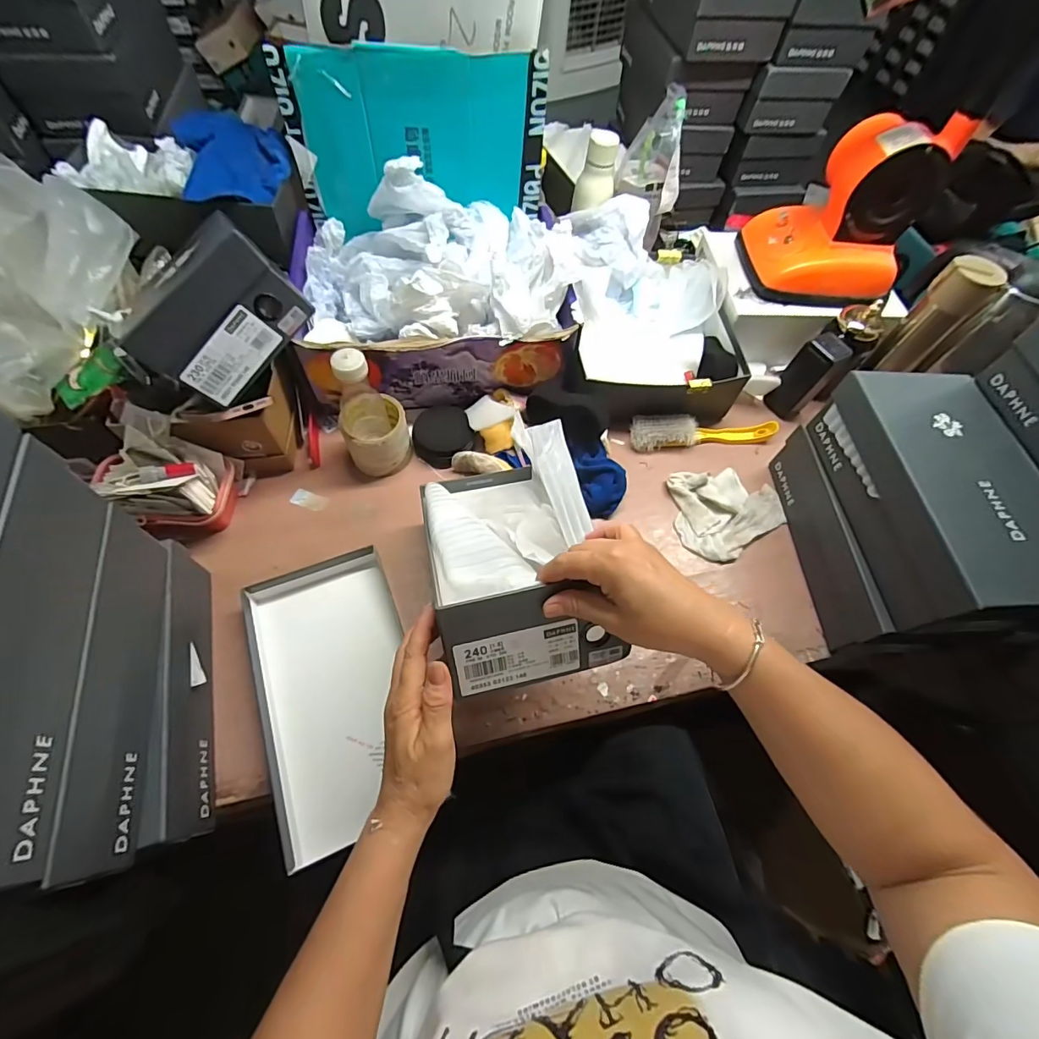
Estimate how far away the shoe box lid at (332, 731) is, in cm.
54.1
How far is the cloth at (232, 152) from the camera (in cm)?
66.5
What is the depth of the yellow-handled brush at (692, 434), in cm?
74.8
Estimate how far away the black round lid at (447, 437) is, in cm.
70.5
